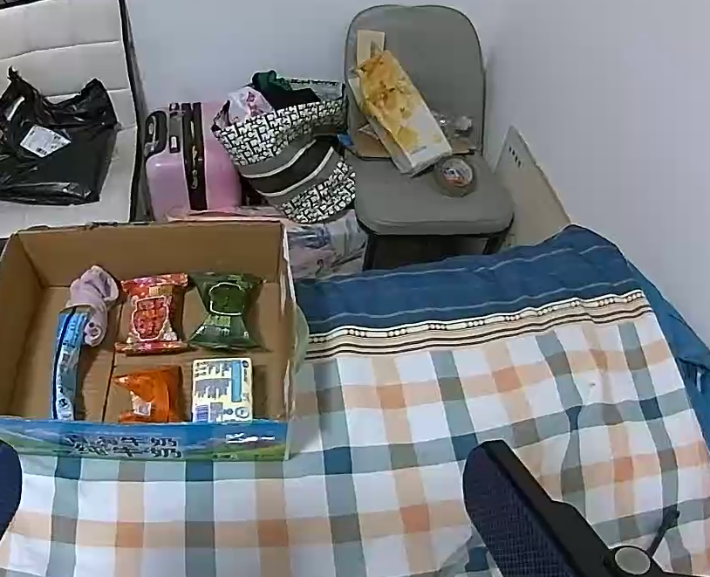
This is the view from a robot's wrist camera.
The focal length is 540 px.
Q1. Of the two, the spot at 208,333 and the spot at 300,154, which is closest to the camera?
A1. the spot at 208,333

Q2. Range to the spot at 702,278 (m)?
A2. about 0.73 m

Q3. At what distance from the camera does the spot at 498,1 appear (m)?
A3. about 1.31 m

